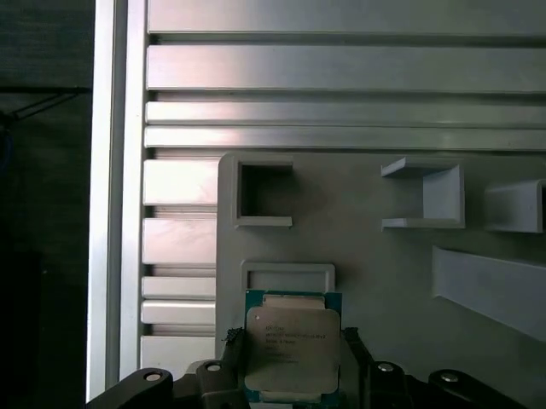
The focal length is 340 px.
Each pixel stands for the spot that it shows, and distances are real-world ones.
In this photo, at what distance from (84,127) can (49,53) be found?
283 mm

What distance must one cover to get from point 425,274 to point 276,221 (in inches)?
4.34

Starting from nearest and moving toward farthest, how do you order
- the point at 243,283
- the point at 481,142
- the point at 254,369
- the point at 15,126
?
the point at 254,369, the point at 243,283, the point at 481,142, the point at 15,126

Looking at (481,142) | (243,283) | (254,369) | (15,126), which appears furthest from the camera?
(15,126)

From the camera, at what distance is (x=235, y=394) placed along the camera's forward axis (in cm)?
9.2

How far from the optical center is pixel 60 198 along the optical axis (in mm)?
1074

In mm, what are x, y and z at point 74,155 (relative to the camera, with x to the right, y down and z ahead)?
(-633, -169, 1081)

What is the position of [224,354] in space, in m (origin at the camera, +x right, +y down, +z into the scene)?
(-0.019, 0.059, 0.136)

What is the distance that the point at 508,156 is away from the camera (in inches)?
8.82

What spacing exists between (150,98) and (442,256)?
221 millimetres

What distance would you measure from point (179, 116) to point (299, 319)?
0.157 meters

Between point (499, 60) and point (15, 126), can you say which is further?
point (15, 126)

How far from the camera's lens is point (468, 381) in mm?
107

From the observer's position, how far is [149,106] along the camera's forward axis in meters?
0.232

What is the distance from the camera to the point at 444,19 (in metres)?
0.231

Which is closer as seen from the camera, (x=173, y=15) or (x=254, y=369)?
(x=254, y=369)

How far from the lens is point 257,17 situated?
0.232 m

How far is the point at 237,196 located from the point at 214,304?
8.6 centimetres

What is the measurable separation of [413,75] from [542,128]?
9.5 centimetres

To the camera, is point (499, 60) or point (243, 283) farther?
point (499, 60)

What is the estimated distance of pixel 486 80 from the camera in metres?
0.229

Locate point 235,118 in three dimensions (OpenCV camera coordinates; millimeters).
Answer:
(-24, -61, 231)

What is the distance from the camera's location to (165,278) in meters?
0.228
